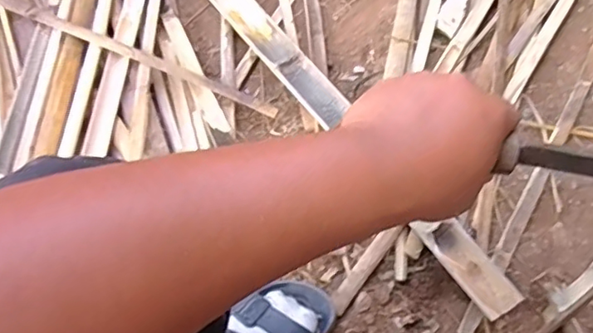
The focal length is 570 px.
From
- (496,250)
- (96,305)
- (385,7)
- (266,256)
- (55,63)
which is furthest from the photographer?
(385,7)

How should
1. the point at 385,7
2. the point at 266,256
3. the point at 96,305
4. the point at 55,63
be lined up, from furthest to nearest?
the point at 385,7 > the point at 55,63 > the point at 266,256 > the point at 96,305

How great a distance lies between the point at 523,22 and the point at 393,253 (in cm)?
50.2

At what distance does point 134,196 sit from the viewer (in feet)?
0.86

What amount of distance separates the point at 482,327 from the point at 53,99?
26.88 inches

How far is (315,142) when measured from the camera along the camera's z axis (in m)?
0.29

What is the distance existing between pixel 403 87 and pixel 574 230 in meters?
0.61

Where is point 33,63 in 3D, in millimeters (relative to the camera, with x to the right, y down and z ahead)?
(-388, -154, 896)

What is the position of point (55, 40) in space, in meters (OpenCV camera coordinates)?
(-0.367, -0.194, 0.918)

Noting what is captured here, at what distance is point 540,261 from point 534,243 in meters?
0.03

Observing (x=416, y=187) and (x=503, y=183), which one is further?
(x=503, y=183)

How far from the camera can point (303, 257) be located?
28.3 centimetres

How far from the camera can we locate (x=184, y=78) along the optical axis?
91.2 centimetres

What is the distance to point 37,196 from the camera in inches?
10.35

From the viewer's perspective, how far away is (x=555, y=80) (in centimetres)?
94.6

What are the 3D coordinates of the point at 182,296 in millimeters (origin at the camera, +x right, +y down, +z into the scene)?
(-49, 57, 261)

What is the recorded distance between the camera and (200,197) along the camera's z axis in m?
0.27

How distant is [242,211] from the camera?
26.9 cm

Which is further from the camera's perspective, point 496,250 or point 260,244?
point 496,250

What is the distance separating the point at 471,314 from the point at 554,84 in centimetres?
44.6

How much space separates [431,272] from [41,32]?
0.69 m

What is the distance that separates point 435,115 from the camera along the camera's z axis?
1.034ft

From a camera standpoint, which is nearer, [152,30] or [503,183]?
[503,183]
